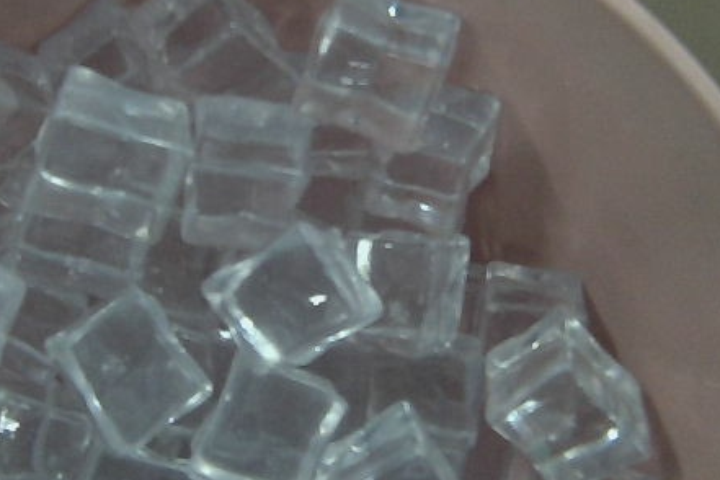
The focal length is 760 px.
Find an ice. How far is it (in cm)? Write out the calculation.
Position in the image: (564, 402)
Edge pixels: (520, 450), (614, 361)
Span in the image = √((614 - 520)² + (450 - 361)²) = 129 px
True span ≈ 2.5 cm
Distance from the camera = focal length × true span / span in the image = 760 × 2.5 / 129 = 14.7 cm
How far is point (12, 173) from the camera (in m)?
0.14
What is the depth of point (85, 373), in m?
0.14
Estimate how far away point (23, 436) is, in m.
0.14
